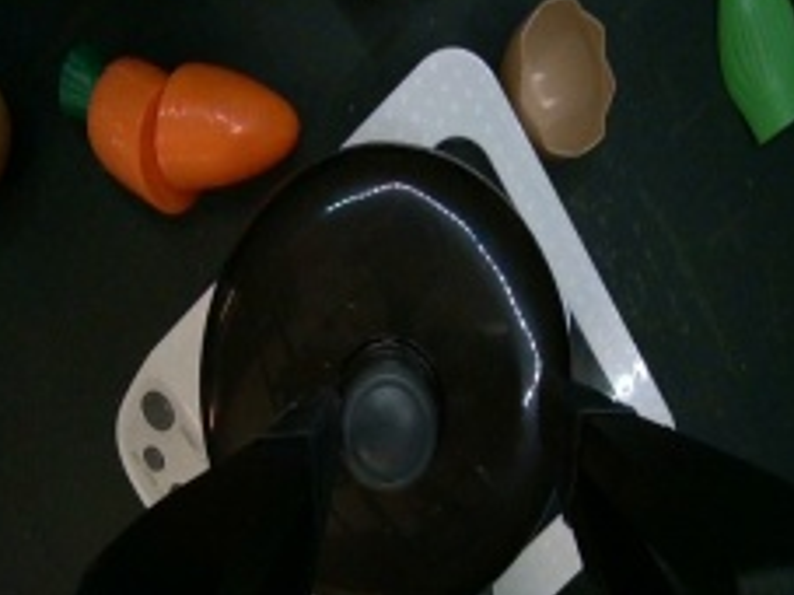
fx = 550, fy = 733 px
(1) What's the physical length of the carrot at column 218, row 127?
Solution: Around 52 mm long.
